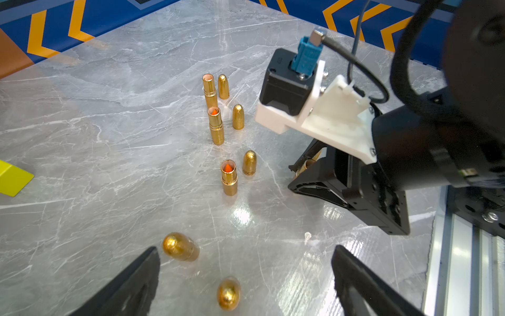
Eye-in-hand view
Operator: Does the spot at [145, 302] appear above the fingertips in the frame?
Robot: No.
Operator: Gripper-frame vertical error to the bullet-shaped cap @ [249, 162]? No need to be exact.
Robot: Down 0.02 meters.
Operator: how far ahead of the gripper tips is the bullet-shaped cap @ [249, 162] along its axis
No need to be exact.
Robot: 0.13 meters.
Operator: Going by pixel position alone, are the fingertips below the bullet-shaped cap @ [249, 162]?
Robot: Yes.
